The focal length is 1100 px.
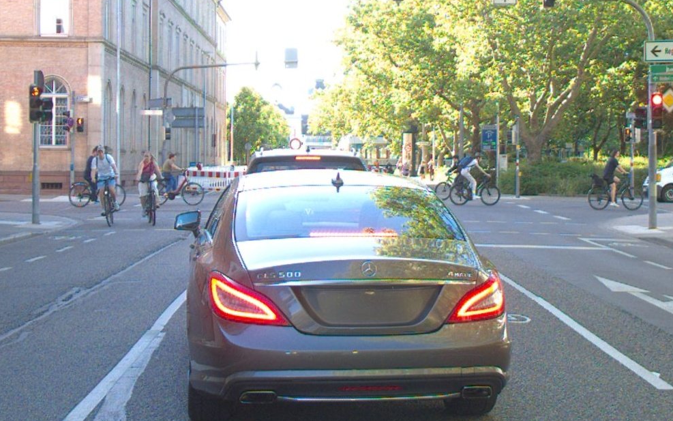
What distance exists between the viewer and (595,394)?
7.50 meters

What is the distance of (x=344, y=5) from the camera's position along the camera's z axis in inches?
2779

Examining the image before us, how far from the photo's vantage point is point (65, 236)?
22860 mm

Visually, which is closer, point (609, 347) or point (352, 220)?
point (352, 220)

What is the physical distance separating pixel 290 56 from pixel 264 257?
1678 inches

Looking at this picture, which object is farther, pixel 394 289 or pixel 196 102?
pixel 196 102

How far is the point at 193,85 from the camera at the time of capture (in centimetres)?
7225

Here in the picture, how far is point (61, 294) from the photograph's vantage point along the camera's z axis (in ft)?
42.6

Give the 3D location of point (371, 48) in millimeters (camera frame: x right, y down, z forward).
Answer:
(2256, -10034, 71334)

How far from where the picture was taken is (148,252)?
1899 centimetres

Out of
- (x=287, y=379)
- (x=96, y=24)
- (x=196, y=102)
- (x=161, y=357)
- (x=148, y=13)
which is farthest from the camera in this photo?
(x=196, y=102)

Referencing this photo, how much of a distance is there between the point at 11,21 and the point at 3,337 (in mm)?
36530

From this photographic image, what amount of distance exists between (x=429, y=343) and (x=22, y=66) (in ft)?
135

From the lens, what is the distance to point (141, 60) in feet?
173

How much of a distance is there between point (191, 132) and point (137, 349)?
64.6 metres

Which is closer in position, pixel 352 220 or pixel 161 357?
pixel 352 220

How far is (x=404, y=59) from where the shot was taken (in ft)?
223

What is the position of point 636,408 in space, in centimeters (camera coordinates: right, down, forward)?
(191, 120, 706)

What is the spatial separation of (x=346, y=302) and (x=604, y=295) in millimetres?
7981

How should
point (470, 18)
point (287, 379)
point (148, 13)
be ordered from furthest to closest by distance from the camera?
point (148, 13), point (470, 18), point (287, 379)

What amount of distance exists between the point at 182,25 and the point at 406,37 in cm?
1353

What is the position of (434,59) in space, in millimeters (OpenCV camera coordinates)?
(5785, -8529, 64792)

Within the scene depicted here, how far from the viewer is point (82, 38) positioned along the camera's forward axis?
43905 millimetres
